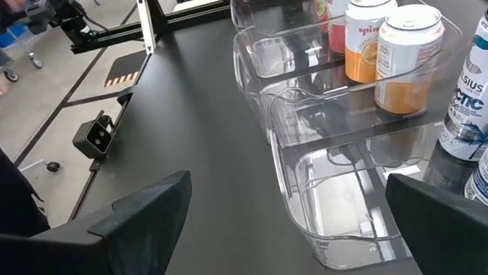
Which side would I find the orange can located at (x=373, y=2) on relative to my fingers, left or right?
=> It's right for the orange can located at (x=373, y=2).
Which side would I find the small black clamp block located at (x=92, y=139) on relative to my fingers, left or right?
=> It's left for the small black clamp block located at (x=92, y=139).
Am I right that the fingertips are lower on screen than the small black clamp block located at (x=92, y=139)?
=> Yep.
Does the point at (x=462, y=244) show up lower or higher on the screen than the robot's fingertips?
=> The point at (x=462, y=244) is lower in the photo.
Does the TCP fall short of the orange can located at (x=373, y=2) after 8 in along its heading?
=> Yep
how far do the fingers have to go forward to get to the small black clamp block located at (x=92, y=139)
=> About 11.9 in along the axis.
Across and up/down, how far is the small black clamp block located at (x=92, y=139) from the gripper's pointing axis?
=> The in-plane displacement from the gripper axis to the small black clamp block located at (x=92, y=139) amounts to 11.0 in to the left and 4.1 in down.
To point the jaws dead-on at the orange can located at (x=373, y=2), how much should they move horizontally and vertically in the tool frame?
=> The alignment correction needed for the orange can located at (x=373, y=2) in the tool frame is 4.9 in to the right and 3.5 in up.
